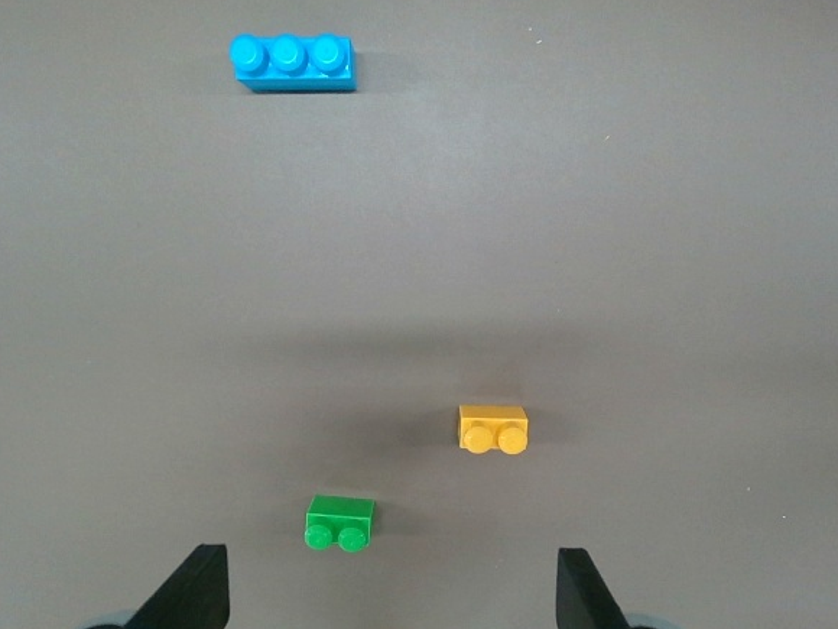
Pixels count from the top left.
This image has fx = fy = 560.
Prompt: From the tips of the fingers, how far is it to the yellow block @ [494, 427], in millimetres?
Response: About 363 millimetres.

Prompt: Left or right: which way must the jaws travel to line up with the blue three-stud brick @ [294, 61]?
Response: I'd say left.

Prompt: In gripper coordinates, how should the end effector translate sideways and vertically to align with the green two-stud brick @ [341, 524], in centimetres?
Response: It's 7.6 centimetres to the left and 14.0 centimetres down.

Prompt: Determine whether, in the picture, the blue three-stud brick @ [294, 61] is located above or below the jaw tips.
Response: In the picture, the blue three-stud brick @ [294, 61] is above the jaw tips.

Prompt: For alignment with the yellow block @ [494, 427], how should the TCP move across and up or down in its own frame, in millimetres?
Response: To line the gripper up with the yellow block @ [494, 427] in its own frame, it should move 69 millimetres to the right and 41 millimetres down.

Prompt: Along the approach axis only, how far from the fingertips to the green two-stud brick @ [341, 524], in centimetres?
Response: Estimated 36.5 centimetres.

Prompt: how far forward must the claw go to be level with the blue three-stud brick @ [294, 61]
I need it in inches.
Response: Something like 12.0 inches.

